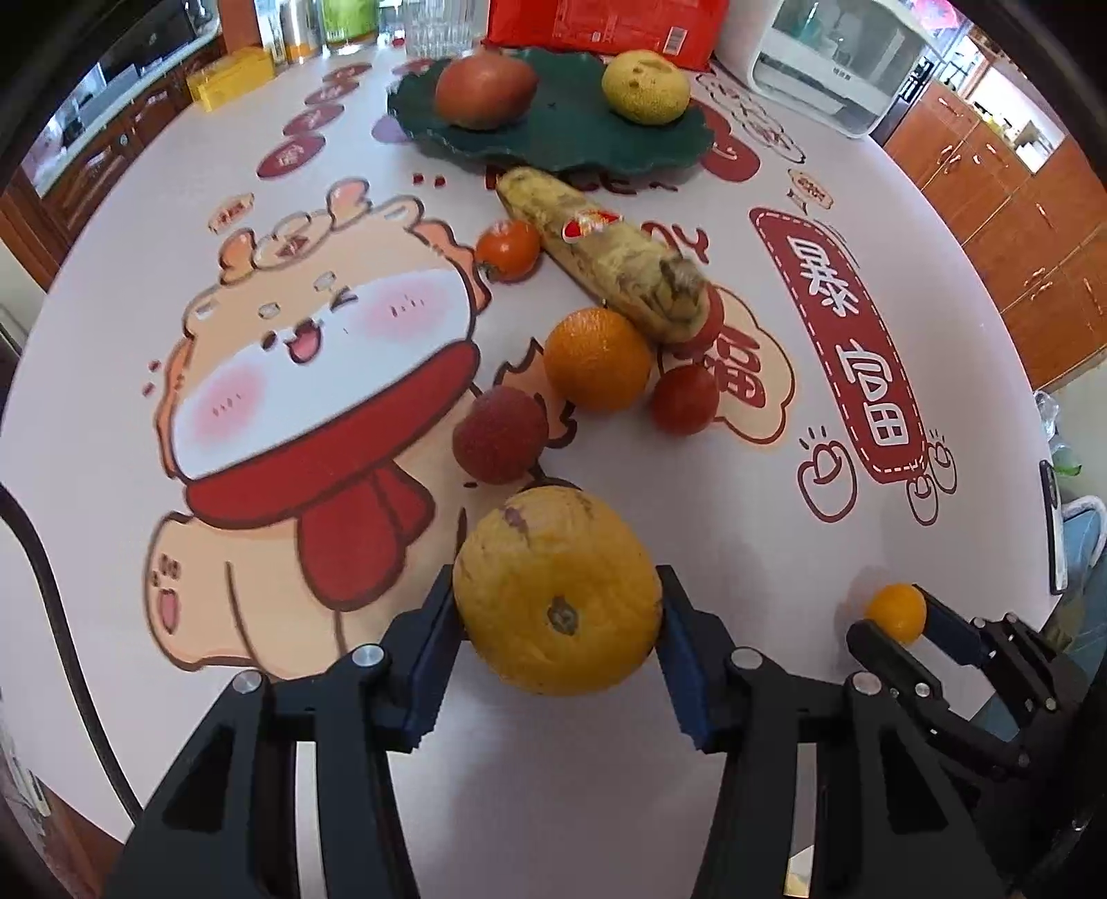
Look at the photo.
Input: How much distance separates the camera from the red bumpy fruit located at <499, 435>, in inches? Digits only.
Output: 5.3
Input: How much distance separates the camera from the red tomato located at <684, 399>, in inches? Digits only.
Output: 6.1
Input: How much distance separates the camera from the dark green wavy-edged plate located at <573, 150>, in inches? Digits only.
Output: 8.6
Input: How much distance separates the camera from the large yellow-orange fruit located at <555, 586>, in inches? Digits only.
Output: 3.4
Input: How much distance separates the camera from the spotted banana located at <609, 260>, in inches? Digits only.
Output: 5.5
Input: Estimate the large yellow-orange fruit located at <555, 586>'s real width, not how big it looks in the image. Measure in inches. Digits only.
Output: 1.8
